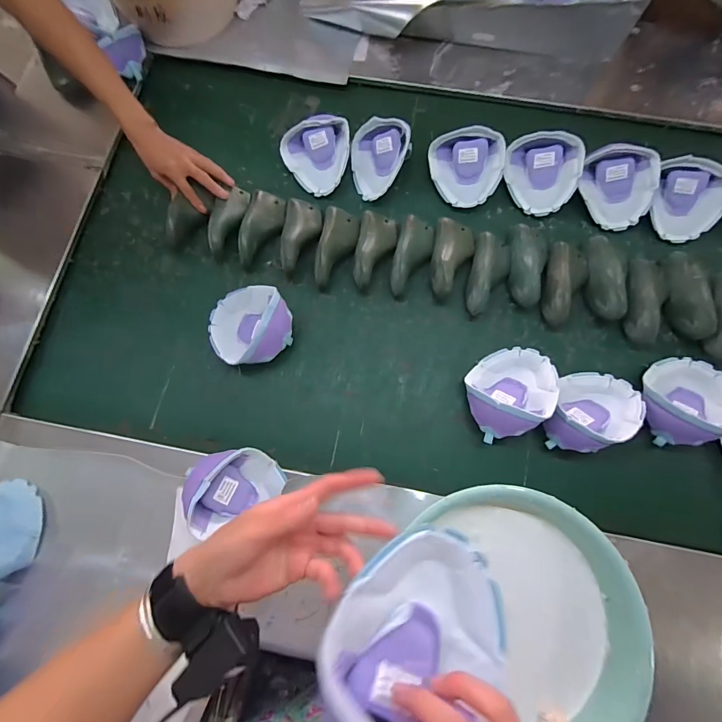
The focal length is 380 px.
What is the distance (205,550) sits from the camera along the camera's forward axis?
31.3 centimetres

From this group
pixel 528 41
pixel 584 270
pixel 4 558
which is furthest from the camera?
pixel 528 41

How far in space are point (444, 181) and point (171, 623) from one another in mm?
761

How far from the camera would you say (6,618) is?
0.536 m

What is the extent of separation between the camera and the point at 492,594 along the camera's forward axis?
0.941 ft

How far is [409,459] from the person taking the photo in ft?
2.028

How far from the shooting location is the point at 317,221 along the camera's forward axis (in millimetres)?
699

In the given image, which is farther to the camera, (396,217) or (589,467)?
(396,217)

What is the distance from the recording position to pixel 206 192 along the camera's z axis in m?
0.707

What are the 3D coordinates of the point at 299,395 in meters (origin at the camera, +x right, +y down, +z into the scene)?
(-0.104, 0.059, 0.652)

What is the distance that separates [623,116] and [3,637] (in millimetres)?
1358

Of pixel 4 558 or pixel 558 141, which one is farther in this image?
pixel 558 141

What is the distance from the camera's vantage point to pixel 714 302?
63.5cm

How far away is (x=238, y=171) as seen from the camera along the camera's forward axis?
75.6 cm

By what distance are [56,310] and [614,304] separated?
3.131 ft

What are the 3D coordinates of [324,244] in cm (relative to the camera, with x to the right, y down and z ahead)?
(-6.3, -20.3, 66.2)

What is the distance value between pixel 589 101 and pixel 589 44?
0.123m

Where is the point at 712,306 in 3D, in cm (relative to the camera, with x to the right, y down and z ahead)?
(57.0, -8.8, 61.9)

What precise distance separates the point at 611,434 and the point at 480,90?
27.43 inches

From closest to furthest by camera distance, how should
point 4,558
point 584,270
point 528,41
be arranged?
point 4,558 → point 584,270 → point 528,41

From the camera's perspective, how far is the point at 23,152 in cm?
73.0

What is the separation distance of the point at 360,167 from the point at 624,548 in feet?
2.601
